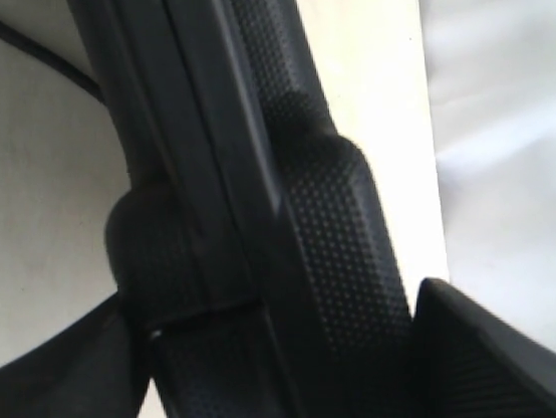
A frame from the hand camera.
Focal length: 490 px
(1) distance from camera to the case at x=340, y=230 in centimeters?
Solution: 9.9 cm
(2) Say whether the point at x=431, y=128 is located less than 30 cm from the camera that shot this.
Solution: no
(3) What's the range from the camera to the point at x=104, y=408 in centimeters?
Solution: 9.3 cm
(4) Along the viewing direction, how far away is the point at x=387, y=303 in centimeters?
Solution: 10.1 cm
